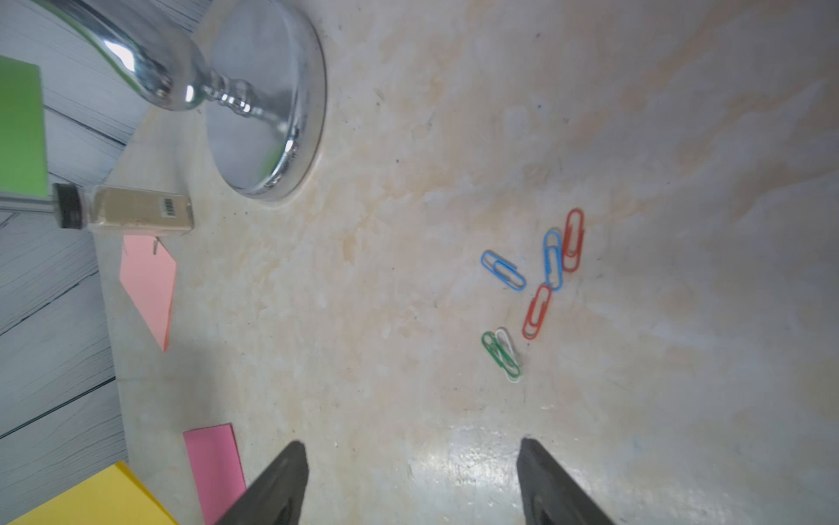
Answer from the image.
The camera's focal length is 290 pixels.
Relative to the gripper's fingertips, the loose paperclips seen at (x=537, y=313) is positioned six centimetres to the right, zero centimetres up and seven centimetres forward.
